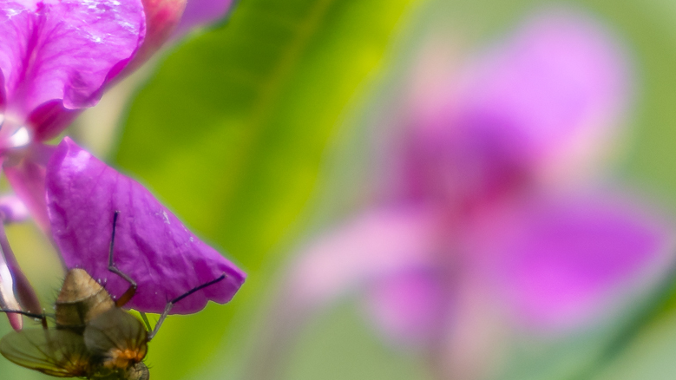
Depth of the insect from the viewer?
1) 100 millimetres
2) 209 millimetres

1)

